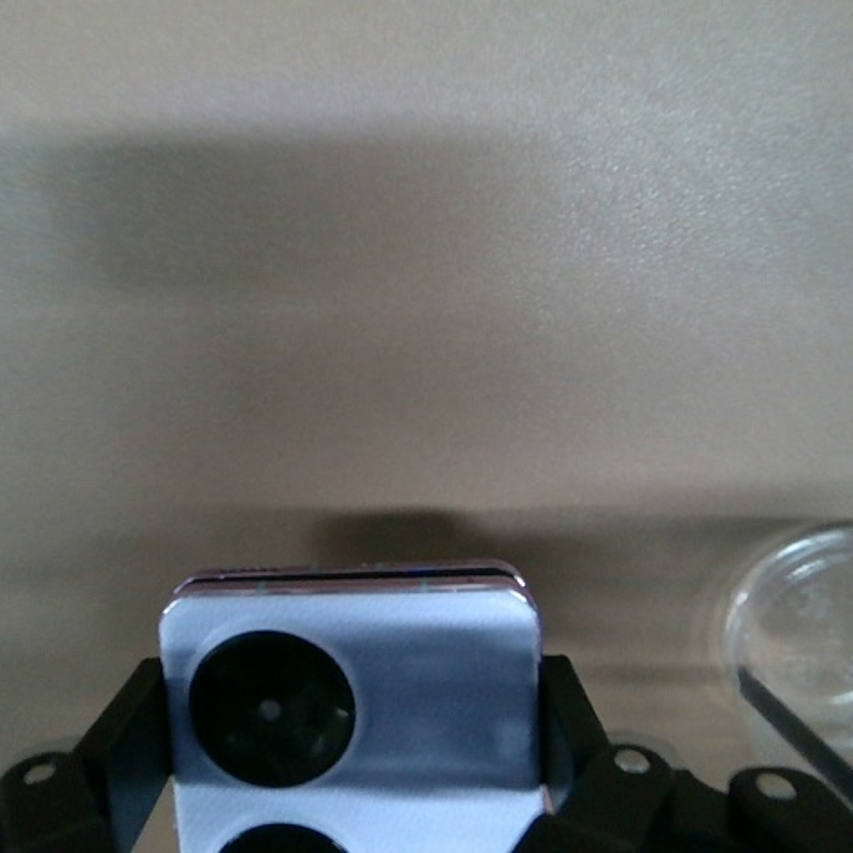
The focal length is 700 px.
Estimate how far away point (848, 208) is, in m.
0.150
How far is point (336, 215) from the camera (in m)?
0.156
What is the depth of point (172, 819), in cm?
21.4
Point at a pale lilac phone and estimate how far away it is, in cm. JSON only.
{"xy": [348, 700], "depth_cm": 13.6}
